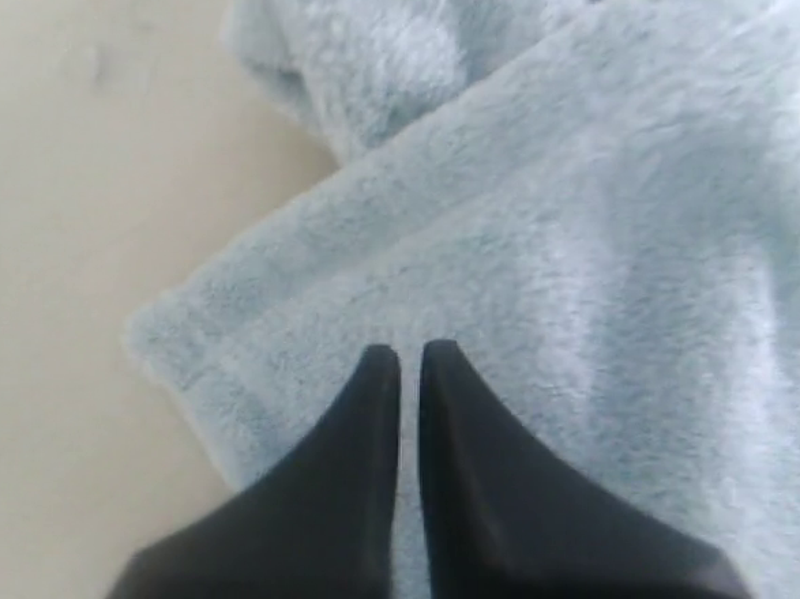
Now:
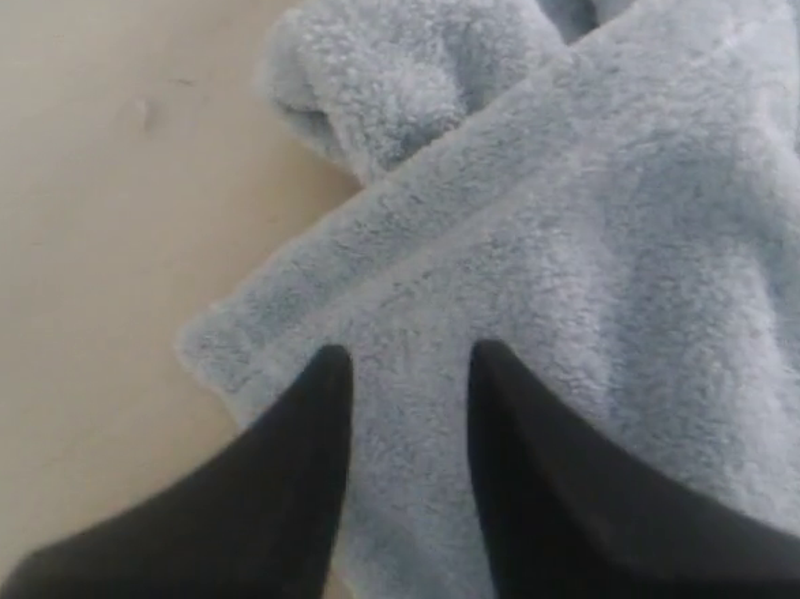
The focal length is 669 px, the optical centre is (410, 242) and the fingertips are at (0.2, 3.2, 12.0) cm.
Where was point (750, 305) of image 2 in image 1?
[752, 311]
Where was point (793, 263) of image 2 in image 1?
out of view
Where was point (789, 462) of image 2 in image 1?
[768, 473]
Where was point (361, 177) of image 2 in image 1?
[339, 155]
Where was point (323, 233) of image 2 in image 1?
[293, 217]
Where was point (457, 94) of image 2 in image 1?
[457, 59]
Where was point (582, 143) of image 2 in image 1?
[596, 124]
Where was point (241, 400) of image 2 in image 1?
[193, 398]
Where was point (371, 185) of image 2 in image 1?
[349, 165]
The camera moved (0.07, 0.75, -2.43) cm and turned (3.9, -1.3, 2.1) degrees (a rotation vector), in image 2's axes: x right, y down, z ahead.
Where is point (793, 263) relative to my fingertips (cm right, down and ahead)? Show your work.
Same point in image 1: out of view, so can't triangulate
Depth by eye: about 17.3 cm
Right of the camera = (x - centre x) * depth / focal length = (793 - 410) * 17.3 / 669 = 9.9 cm
Down from the camera = (y - centre y) * depth / focal length = (263 - 242) * 17.3 / 669 = 0.5 cm
Offset = (right, down, depth) - fingertips = (9.9, 0.5, 17.3) - (0.2, 3.2, 12.0) = (9.7, -2.7, 5.3) cm
Between the fingers? no
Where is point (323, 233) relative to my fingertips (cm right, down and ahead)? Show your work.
Same point in image 1: (293, 217)
Lens distortion: small
With the camera's turn undone = (293, 217) rotated by (-3.9, 1.3, -2.1) degrees = (309, 267)
Parallax in y = 267 - 233 = 34 px
Pixels from centre = 267 - 242 = 25 px
Depth = (focal length * move down - pixels from centre * move ahead) / parallax = (669 * 0.75 - 25 * (-2.43)) / 34 = (501.75 - (-60.75)) / 34 = 562.5 / 34 = 16.5 cm
Right of the camera = (x - centre x) * depth / focal length = (323 - 410) * 16.5 / 669 = -2.1 cm
Down from the camera = (y - centre y) * depth / focal length = (233 - 242) * 16.5 / 669 = -0.2 cm
Offset = (right, down, depth) - fingertips = (-2.1, -0.2, 16.5) - (0.2, 3.2, 12.0) = (-2.3, -3.4, 4.5) cm
Between the fingers? no
